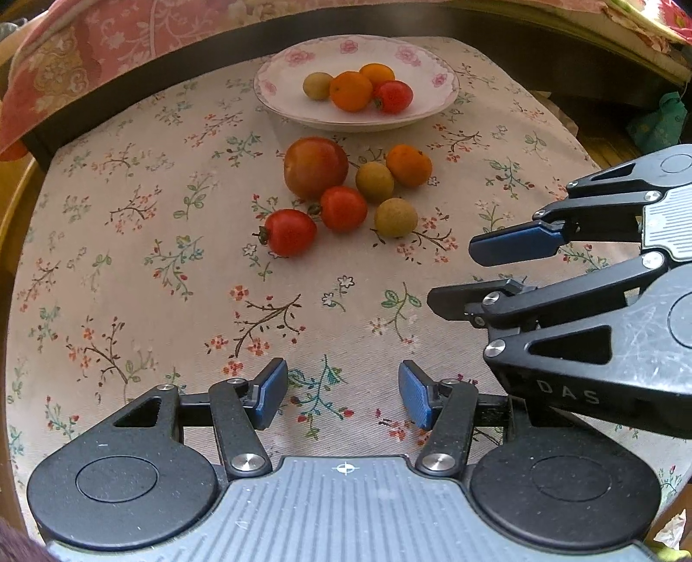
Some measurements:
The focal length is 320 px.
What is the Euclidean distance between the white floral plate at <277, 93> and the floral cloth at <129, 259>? 193 mm
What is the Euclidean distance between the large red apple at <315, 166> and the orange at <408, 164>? 62 mm
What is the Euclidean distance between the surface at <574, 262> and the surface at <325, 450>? 211 mm
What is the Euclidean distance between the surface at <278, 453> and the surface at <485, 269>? 165 mm
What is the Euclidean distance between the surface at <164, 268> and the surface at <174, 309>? 34 mm
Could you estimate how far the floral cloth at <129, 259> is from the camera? 198 mm
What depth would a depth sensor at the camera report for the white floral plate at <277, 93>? 252 mm
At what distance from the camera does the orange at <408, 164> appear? 201 mm
